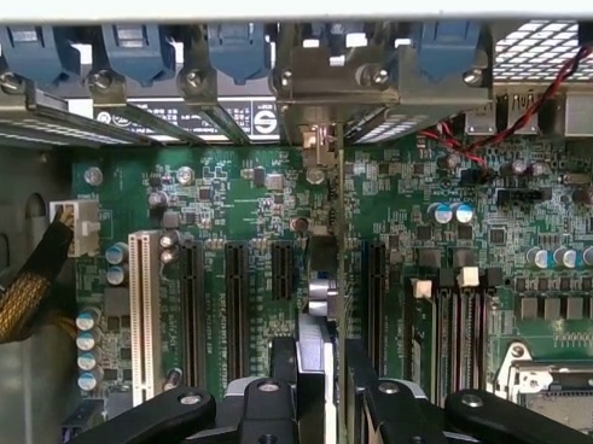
Query: Give me the range from the camera to the green motherboard at (x=246, y=203). (in cm) A rough figure will do. Just the number. Write "NOT_FOUND" for anything that's not in the picture.
Result: 21
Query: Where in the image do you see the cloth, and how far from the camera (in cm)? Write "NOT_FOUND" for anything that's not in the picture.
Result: NOT_FOUND
